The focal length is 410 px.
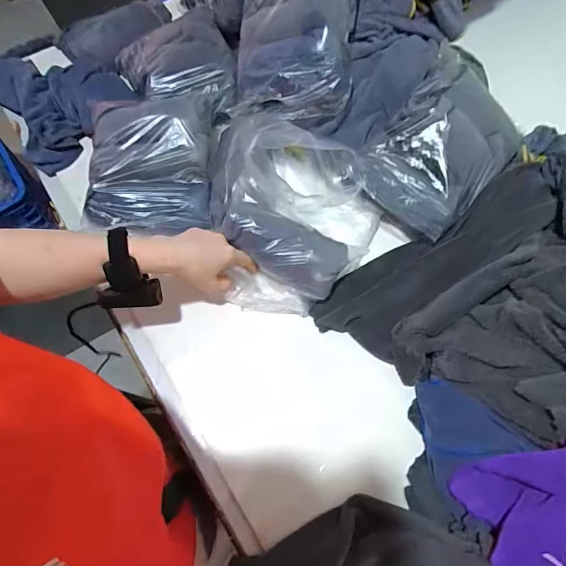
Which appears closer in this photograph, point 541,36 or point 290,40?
point 290,40

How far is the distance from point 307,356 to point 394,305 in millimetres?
142

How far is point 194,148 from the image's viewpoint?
2.024 ft

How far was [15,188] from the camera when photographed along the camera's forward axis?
1.16 metres

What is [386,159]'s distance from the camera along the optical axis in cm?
59.5

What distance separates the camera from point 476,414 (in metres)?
0.48

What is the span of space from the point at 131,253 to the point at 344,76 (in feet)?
1.29

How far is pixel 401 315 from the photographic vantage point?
56.4 centimetres

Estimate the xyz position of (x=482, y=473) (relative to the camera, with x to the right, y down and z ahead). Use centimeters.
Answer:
(20.4, 19.5, 42.4)

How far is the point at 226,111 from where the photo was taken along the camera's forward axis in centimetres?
67.4

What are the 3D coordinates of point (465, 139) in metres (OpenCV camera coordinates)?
(0.258, -0.202, 0.586)

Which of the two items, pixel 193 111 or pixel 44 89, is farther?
pixel 44 89

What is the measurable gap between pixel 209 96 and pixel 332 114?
0.646 ft

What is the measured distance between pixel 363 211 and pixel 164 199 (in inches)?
11.65

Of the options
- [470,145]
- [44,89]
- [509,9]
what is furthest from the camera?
[509,9]

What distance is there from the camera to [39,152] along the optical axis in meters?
0.68

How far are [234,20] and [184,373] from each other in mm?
577

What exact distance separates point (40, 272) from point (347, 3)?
1.754 ft

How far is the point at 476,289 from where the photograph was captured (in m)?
0.52

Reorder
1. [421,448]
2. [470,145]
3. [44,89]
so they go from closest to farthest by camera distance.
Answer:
[421,448] → [470,145] → [44,89]

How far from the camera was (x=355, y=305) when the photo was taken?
1.930 ft

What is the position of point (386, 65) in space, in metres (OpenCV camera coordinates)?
(0.158, -0.333, 0.635)
